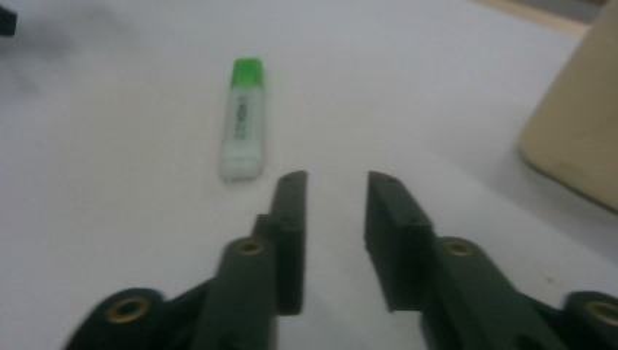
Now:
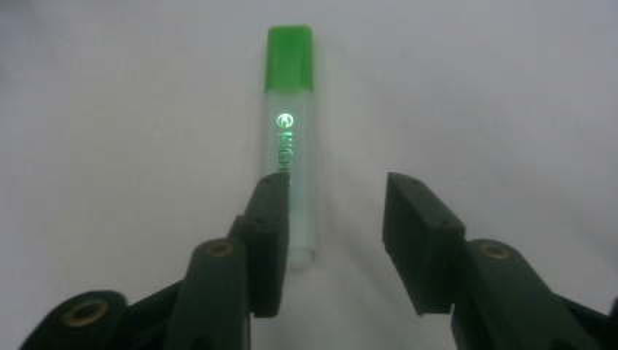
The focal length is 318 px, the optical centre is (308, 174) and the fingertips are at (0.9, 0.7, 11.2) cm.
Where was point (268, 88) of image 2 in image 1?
[232, 86]
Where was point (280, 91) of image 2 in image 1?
[240, 86]
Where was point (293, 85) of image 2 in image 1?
[249, 83]
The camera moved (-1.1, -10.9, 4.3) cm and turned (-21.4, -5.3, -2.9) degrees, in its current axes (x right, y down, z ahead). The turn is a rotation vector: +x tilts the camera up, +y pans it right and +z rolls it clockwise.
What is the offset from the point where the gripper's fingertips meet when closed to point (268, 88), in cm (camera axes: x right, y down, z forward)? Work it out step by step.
In image 1: (232, 86)
Lens distortion: small
With the camera's turn undone = (232, 86) rotated by (21.4, 5.3, 2.9) degrees = (259, -65)
Shift in y = -65 − 88 = -153 px
Pixels from centre = -65 − 174 = -239 px
Depth = (focal length × move down − pixels from centre × move ahead) ÷ shift = (318 × (-10.9) − (-239) × 4.3) ÷ (-153) = (-3466.2 − (-1027.7)) ÷ (-153) = -2438.5 ÷ (-153) = 15.9 cm
Right of the camera = (x − centre x) × depth ÷ focal length = (268 − 308) × 15.9 ÷ 318 = -2.0 cm
Down from the camera = (y − centre y) × depth ÷ focal length = (88 − 174) × 15.9 ÷ 318 = -4.3 cm
Offset = (right, down, depth) − fingertips = (-2.0, -4.3, 15.9) − (0.9, 0.7, 11.2) = (-2.9, -5.0, 4.7) cm
Between the fingers? no
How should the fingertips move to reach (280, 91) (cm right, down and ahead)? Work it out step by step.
In image 1: (240, 86)
Lens distortion: small
With the camera's turn undone = (240, 86) rotated by (21.4, 5.3, 2.9) degrees = (269, -65)
Shift in y = -65 − 91 = -156 px
Pixels from centre = -65 − 174 = -239 px
Depth = (focal length × move down − pixels from centre × move ahead) ÷ shift = (318 × (-10.9) − (-239) × 4.3) ÷ (-156) = (-3466.2 − (-1027.7)) ÷ (-156) = -2438.5 ÷ (-156) = 15.6 cm
Right of the camera = (x − centre x) × depth ÷ focal length = (280 − 308) × 15.6 ÷ 318 = -1.4 cm
Down from the camera = (y − centre y) × depth ÷ focal length = (91 − 174) × 15.6 ÷ 318 = -4.1 cm
Offset = (right, down, depth) − fingertips = (-1.4, -4.1, 15.6) − (0.9, 0.7, 11.2) = (-2.3, -4.8, 4.4) cm
Between the fingers? no
